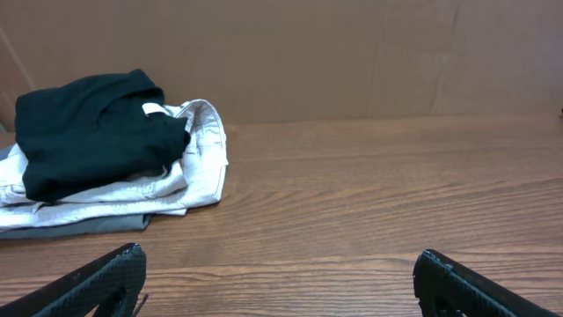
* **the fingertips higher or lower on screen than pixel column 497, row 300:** higher
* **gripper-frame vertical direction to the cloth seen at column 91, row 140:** down
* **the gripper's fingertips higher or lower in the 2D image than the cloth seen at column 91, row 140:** lower
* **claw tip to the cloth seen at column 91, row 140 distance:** 350 millimeters
